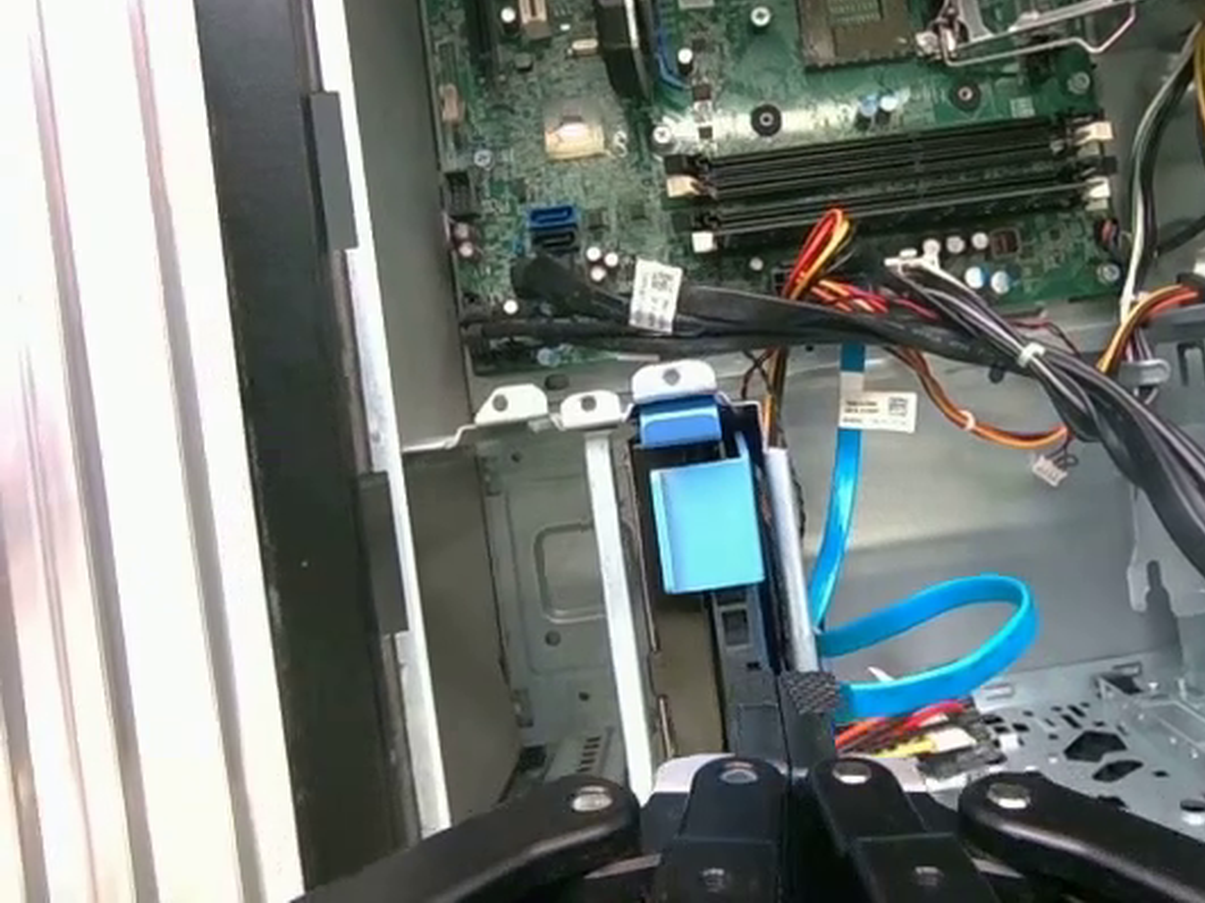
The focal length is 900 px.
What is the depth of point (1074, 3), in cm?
32.9
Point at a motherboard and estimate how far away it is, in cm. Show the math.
Pixel: (713, 28)
Edge pixels: (430, 64), (1092, 64)
Size in the image = 1092 - 430 = 662 px
Actual size ≈ 24.6 cm
Distance from the camera = focal length × actual size / size in the image = 900 × 24.6 / 662 = 33.4 cm
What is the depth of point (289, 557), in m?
0.170
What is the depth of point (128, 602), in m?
0.340
